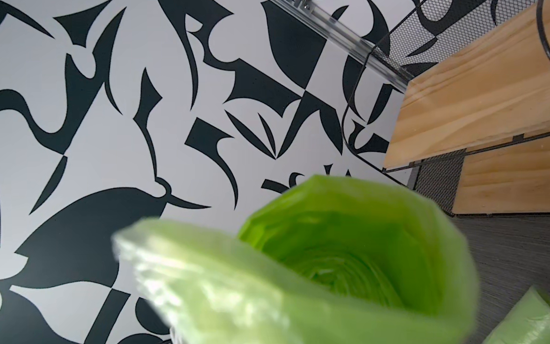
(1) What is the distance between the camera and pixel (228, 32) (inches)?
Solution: The depth is 26 inches.
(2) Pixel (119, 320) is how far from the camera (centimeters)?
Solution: It's 63 centimeters away.
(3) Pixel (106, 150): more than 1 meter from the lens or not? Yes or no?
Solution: No
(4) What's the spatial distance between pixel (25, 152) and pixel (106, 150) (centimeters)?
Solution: Roughly 12 centimeters in a straight line.
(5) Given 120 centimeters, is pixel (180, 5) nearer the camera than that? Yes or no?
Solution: Yes
